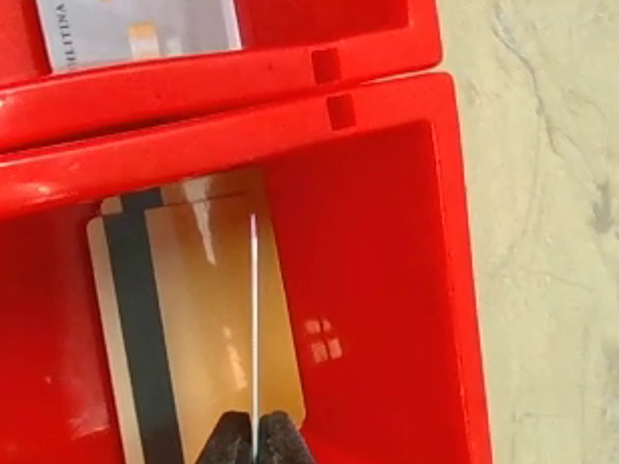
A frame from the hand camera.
true distance the spot at 83,165 to the spot at 366,248 ... 10 centimeters
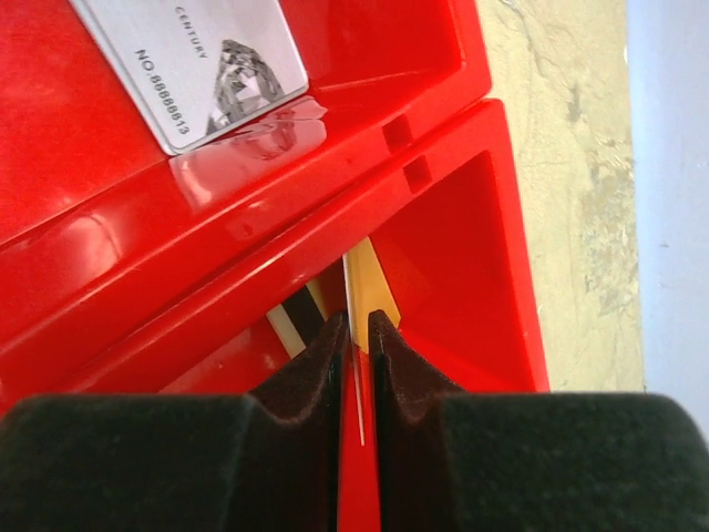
true distance the spot at 470,106 to the spot at 65,302 ... 10 centimeters
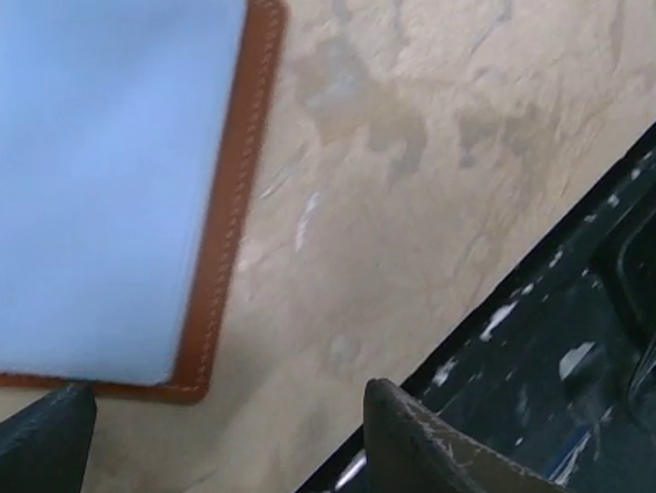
true distance the spot at 629,77 to the spot at 234,172 ... 16 centimeters
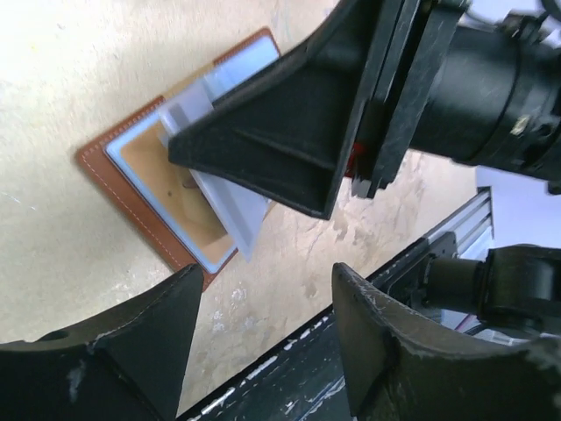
true distance the spot at 267,294 to the spot at 182,331 ... 14 centimeters
